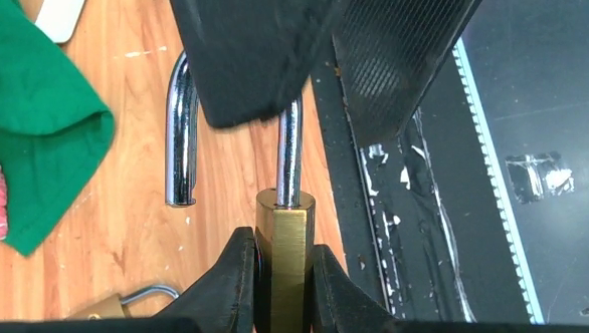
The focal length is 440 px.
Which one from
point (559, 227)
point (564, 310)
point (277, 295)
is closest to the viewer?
point (277, 295)

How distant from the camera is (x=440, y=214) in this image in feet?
1.309

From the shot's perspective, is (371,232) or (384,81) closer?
(384,81)

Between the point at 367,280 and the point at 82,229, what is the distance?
0.267 metres

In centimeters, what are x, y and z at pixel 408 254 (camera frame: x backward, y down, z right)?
(-38.9, 8.0, 10.3)

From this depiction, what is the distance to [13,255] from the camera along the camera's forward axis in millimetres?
390

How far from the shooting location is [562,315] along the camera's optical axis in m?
0.367

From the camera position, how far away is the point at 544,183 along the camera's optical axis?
0.408 metres

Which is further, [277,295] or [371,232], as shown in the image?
[371,232]

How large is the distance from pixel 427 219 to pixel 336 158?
10.5cm

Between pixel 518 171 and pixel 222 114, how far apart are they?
415mm

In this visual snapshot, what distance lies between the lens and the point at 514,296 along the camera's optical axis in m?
0.373

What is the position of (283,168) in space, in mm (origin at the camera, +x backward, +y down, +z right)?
(-112, 1, -3)

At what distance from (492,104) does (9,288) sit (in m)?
0.488

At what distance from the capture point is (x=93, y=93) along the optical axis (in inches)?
17.06

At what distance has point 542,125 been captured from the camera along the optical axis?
0.428 m

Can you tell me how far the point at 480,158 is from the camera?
41.7 cm

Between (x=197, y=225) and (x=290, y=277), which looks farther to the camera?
(x=197, y=225)

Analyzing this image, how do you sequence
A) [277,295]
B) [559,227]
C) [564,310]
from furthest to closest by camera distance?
[559,227]
[564,310]
[277,295]

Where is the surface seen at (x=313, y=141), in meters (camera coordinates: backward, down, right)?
(-0.426, -0.023, 0.018)

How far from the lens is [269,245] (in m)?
0.109

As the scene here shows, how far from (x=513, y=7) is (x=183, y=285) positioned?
0.445m
